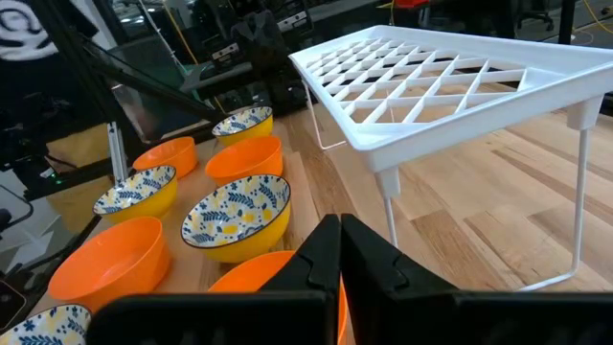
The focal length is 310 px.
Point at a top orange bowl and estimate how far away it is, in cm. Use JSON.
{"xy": [175, 147], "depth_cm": 65.1}
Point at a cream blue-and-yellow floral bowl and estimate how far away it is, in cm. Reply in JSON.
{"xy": [235, 223], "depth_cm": 38.2}
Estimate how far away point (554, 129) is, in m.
0.366
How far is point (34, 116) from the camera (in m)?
0.807
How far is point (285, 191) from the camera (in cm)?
33.8
